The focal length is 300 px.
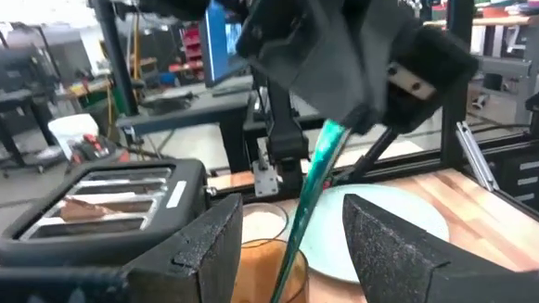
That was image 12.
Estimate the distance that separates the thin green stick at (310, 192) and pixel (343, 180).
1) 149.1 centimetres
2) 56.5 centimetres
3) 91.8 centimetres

2

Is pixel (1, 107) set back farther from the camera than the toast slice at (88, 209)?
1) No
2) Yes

2

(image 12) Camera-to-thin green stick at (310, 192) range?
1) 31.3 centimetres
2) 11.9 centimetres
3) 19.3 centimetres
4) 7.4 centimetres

2

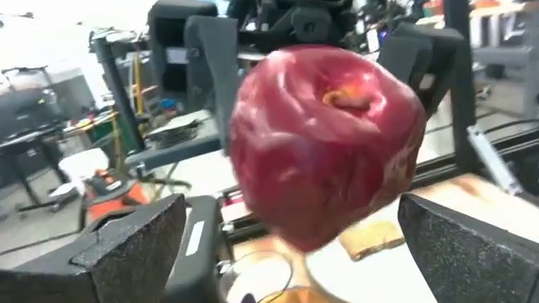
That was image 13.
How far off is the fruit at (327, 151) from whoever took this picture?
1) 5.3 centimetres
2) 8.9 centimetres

2

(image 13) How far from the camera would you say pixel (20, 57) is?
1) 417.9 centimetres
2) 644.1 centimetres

1

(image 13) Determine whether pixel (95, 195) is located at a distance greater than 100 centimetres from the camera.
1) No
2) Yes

2

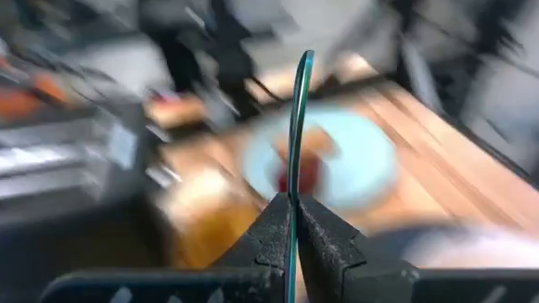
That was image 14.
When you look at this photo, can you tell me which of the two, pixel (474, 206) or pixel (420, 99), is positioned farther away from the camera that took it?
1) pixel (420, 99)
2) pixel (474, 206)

1

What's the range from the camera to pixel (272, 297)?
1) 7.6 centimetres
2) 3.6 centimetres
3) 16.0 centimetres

2

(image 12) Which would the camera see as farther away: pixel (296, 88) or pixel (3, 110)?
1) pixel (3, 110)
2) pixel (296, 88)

1

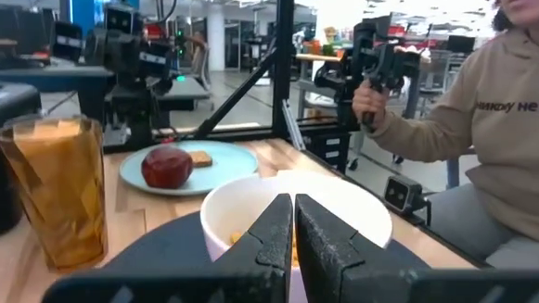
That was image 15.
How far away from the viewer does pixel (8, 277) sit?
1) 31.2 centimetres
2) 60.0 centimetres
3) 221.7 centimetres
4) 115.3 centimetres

1

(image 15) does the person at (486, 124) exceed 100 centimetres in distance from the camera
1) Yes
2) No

2

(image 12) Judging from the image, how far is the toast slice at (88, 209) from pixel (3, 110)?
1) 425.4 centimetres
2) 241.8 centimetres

1

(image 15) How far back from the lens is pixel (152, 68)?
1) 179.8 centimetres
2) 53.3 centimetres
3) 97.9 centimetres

2

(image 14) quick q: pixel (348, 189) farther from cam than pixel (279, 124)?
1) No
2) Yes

1

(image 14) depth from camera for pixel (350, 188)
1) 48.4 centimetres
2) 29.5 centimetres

1

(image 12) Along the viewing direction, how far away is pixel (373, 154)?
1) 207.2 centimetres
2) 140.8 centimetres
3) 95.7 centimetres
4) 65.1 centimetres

4

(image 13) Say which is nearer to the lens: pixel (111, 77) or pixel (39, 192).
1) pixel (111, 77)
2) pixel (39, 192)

1

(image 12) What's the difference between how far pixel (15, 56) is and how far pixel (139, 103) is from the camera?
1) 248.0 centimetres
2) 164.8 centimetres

1

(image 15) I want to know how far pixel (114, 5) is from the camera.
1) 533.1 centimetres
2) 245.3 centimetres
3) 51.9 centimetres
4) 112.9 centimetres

3

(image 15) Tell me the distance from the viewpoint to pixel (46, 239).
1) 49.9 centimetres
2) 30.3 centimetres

2

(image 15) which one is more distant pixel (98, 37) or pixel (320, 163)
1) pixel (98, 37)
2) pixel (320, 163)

2

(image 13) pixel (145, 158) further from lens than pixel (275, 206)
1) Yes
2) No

1

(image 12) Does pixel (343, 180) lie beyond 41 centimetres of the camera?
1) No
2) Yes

2

